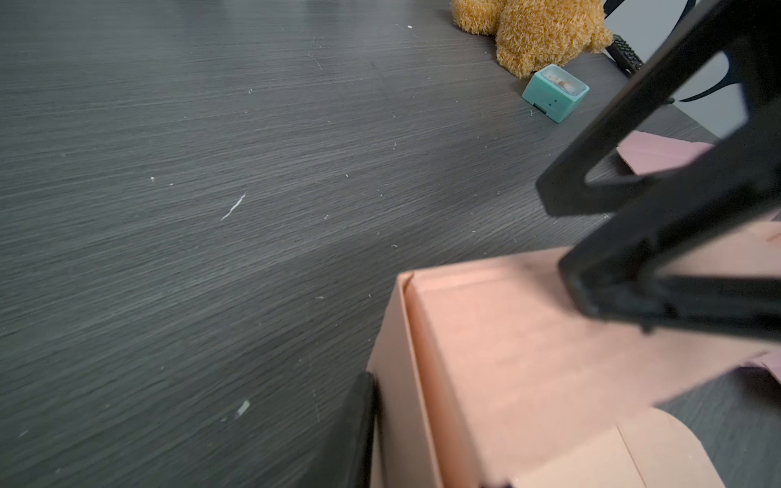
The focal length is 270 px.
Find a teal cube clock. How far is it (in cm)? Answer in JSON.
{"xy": [554, 92], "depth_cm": 33.3}
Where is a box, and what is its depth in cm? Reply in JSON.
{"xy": [522, 388], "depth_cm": 5.3}
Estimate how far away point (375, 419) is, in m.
0.082
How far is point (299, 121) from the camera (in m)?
0.243
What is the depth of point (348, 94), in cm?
28.0
